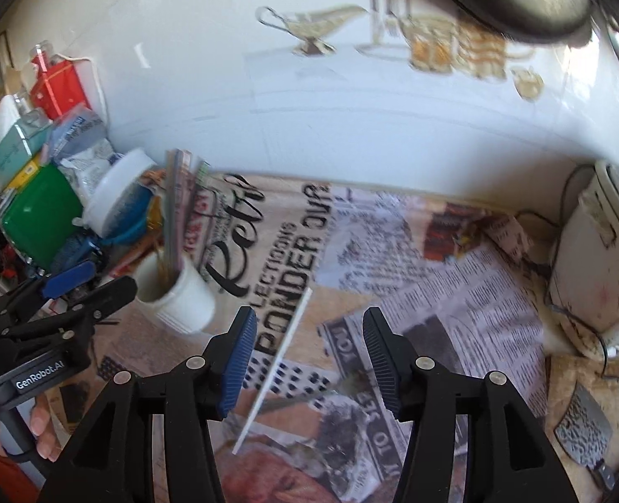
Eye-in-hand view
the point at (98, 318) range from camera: 10.5 centimetres
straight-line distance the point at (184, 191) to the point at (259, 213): 21.0 centimetres
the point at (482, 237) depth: 35.6 centimetres
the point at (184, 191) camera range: 23.7 centimetres
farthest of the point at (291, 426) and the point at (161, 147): The point at (161, 147)
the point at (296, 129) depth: 34.7 centimetres
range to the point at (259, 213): 44.3 centimetres
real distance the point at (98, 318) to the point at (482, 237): 48.1 centimetres
